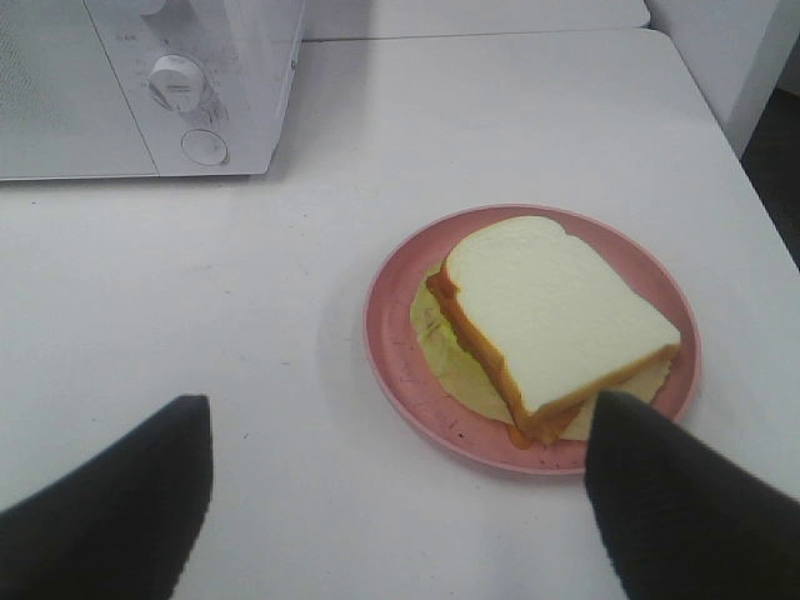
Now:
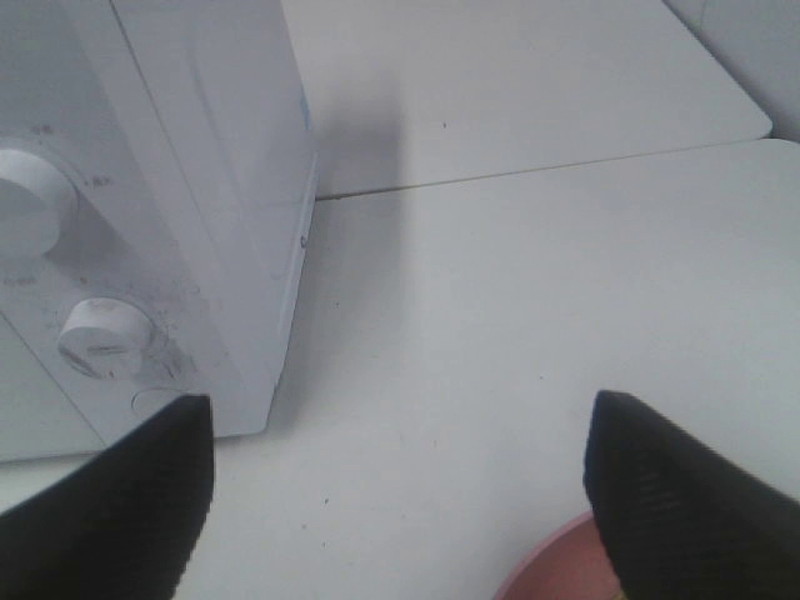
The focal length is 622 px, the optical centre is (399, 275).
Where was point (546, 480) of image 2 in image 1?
[443, 212]
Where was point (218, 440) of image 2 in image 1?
[233, 178]
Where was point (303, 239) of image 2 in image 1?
[293, 62]
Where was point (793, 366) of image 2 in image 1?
[608, 164]
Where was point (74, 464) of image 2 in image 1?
[133, 189]
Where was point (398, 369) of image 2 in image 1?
[356, 152]
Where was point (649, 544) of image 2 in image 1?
on the gripper
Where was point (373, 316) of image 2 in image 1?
[342, 120]
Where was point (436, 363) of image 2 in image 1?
[383, 150]
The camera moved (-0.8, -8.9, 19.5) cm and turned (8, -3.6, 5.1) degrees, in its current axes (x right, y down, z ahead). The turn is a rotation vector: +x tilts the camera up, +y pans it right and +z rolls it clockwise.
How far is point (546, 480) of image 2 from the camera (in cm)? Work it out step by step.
In image 1: (443, 212)
Lens distortion: small
With the camera's turn undone = (443, 212) rotated by (-8, 3.6, -5.1) degrees = (480, 293)
Disparity in y = 293 − 480 = -187 px
Pixels from centre = 293 − 275 = 18 px
Depth = (focal length × move down − pixels from centre × move ahead) / disparity = (622 × (-8.9) − 18 × 19.5) / (-187) = (-5535.8 − 351) / (-187) = -5886.8 / (-187) = 31.5 cm
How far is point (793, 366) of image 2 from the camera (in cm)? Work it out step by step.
In image 1: (608, 164)
Lens distortion: small
With the camera's turn undone = (608, 164) rotated by (-8, 3.6, -5.1) degrees = (641, 231)
Disparity in x = 641 − 793 = -152 px
Pixels from centre = 641 − 399 = 242 px
Depth = (focal length × move right − pixels from centre × move ahead) / disparity = (622 × (-0.8) − 242 × 19.5) / (-152) = (-497.6 − 4719) / (-152) = -5216.6 / (-152) = 34.3 cm
